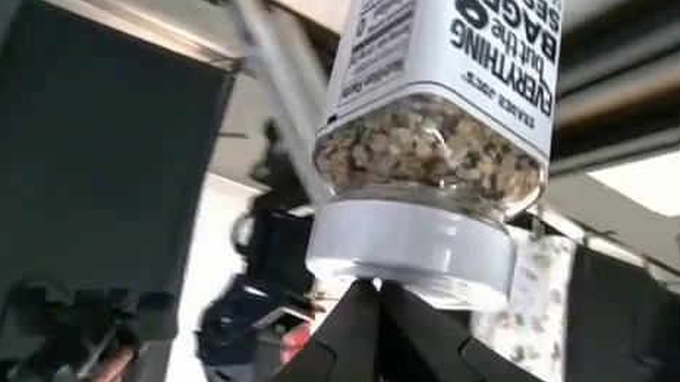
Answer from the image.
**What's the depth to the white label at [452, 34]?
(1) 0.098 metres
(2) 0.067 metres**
1

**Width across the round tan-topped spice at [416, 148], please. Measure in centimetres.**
2.1 centimetres

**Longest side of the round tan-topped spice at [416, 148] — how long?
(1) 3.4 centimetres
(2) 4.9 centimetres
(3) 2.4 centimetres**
2

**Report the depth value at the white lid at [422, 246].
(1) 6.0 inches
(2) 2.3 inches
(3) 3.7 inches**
3

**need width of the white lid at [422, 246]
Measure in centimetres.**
1.6 centimetres

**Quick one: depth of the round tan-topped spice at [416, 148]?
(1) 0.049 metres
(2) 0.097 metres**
2

